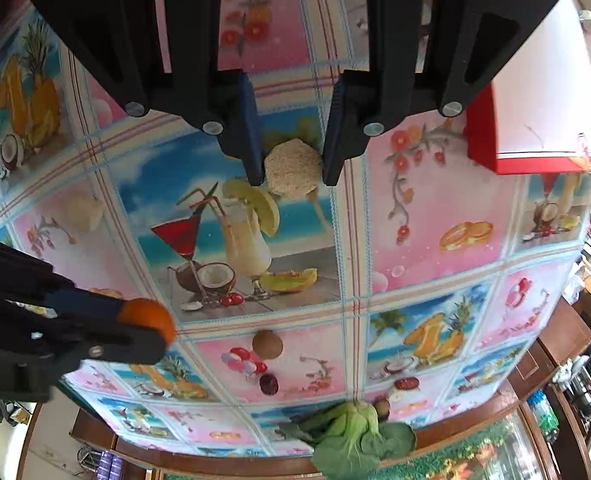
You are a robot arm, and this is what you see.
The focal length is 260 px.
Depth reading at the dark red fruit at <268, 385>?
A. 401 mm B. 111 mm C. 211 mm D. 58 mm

C. 211 mm

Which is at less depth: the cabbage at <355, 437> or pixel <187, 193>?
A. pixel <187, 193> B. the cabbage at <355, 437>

A. pixel <187, 193>

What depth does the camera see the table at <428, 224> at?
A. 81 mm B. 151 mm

B. 151 mm

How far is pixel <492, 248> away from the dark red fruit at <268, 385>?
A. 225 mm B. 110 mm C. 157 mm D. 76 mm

A. 225 mm

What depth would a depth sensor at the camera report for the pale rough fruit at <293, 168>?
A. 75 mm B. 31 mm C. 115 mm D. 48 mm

C. 115 mm

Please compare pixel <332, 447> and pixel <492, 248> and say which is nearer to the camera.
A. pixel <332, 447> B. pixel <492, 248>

B. pixel <492, 248>

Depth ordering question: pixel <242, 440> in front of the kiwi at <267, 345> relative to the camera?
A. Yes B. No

B. No

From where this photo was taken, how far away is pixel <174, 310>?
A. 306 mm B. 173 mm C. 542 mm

B. 173 mm

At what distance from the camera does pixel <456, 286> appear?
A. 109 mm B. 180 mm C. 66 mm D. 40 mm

B. 180 mm

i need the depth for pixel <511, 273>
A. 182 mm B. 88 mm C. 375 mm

A. 182 mm

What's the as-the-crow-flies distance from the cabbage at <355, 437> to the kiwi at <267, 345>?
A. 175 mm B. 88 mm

A. 175 mm

